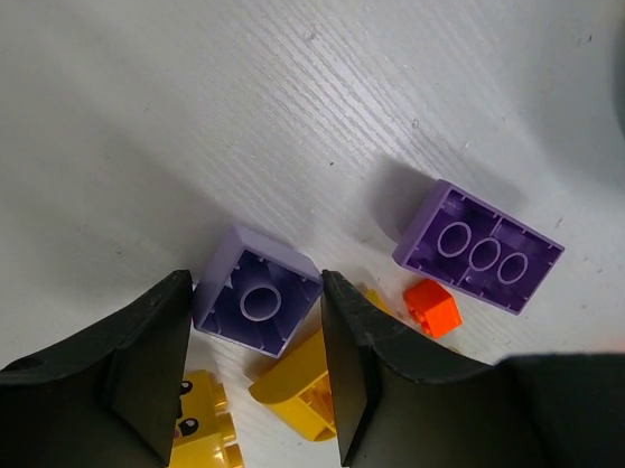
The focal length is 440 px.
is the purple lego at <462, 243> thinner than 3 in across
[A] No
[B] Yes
[B]
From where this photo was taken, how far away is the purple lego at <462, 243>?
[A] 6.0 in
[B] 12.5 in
[A]
